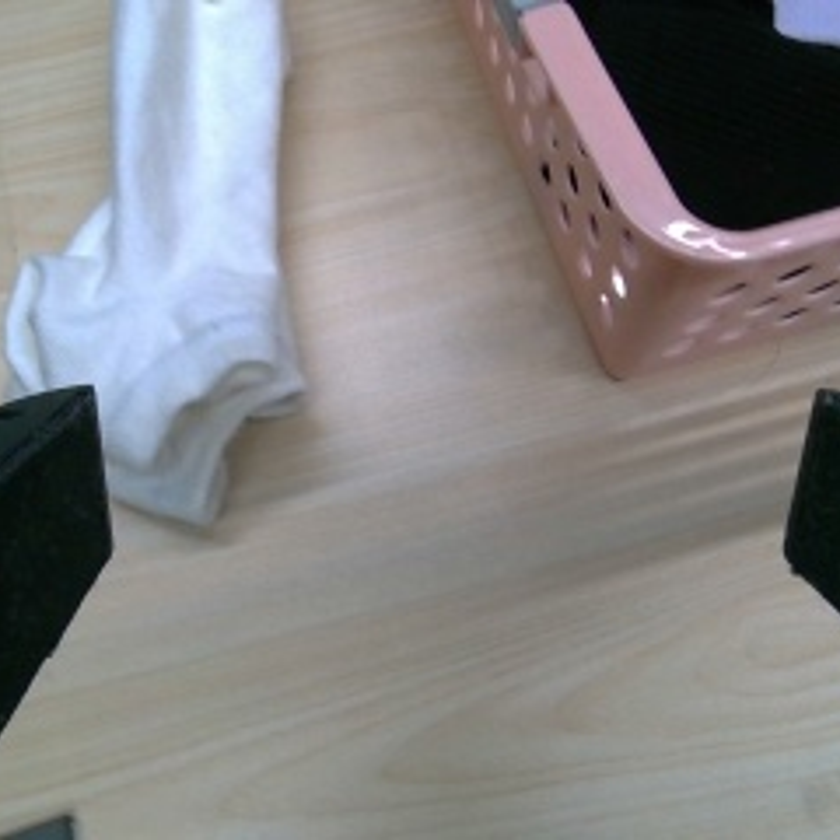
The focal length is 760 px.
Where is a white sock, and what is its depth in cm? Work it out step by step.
Pixel: (180, 246)
Endpoints: (22, 270), (277, 256)
Span in pixels = sqrt((277 - 22)**2 + (270 - 256)**2) = 255 px
True span ~ 6.7 cm
Depth = focal length * true span / span in pixels = 760 * 6.7 / 255 = 20.0 cm
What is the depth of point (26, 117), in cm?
25.5
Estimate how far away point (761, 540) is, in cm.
20.0
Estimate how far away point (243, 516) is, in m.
0.208
